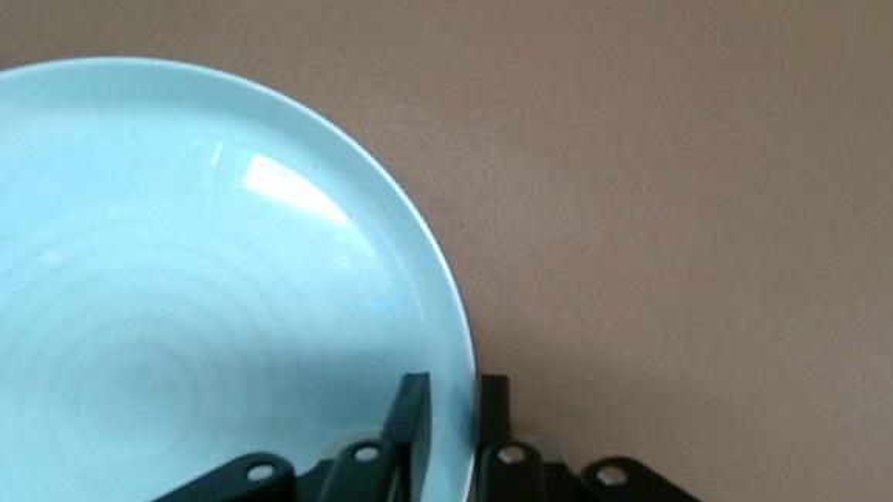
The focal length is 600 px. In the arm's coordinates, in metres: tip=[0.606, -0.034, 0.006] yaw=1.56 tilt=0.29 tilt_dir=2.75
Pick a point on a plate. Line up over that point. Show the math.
Plate: at (224, 288)
Going straight down, the gripper lands at: (458, 414)
Error right in the picture ≈ -0.065 m
Error up in the picture ≈ 0.035 m
Picture right, in the arm's axes = (cos(yaw), sin(yaw)) = (cos(1.56), sin(1.56)) = (0.011, 1.000)
Picture up, in the arm's axes = (-sin(yaw), cos(yaw)) = (-1.000, 0.011)
Move = error right · picture right + error up · picture up = -0.065 · (0.011, 1.000) + 0.035 · (-1.000, 0.011) = (-0.036, -0.065) m
Target = tip + move = (0.606, -0.034) + (-0.036, -0.065) = (0.570, -0.099) m
Distance to move = √((-0.036)² + (-0.065)²) = 0.074 m
Lined up to begin with (within 0.02 m)? 0.074 ≥ 0.02, so no
